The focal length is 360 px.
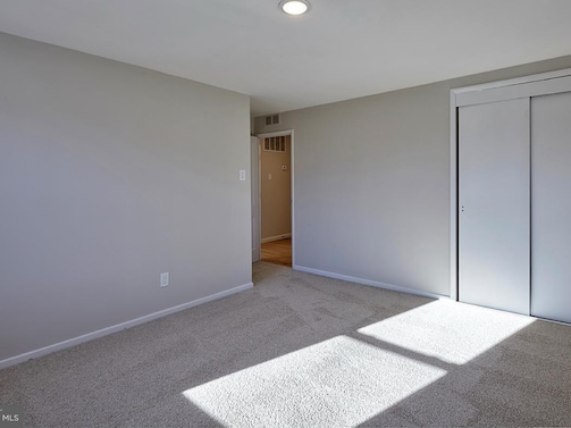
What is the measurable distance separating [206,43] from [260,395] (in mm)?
2412

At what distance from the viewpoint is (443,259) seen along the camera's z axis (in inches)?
143

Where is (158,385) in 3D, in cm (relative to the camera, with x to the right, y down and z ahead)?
(-77, 105, 229)

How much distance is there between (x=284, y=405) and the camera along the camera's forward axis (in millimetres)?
2012

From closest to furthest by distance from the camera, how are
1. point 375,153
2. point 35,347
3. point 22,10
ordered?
1. point 22,10
2. point 35,347
3. point 375,153

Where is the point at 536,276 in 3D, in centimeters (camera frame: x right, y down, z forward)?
(224, 56, 306)

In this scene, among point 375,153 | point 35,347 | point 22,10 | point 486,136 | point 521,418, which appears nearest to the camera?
point 521,418

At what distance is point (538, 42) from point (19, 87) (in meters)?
3.72

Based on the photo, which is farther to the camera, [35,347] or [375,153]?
[375,153]

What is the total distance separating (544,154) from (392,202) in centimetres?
154

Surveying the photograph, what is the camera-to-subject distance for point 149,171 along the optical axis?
3.37 metres

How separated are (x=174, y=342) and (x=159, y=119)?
1.94 metres

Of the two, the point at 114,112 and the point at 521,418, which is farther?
the point at 114,112

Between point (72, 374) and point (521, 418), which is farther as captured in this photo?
point (72, 374)

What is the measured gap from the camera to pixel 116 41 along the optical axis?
8.89 ft

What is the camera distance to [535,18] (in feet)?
7.14

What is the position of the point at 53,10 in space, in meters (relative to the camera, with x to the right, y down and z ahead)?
(-1.36, -1.20, 2.27)

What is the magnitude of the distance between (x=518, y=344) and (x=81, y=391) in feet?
9.78

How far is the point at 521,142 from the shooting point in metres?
3.06

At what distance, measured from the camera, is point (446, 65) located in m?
3.07

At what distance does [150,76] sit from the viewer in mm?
3338

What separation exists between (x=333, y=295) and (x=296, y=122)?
2406mm

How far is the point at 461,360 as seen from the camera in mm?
2395
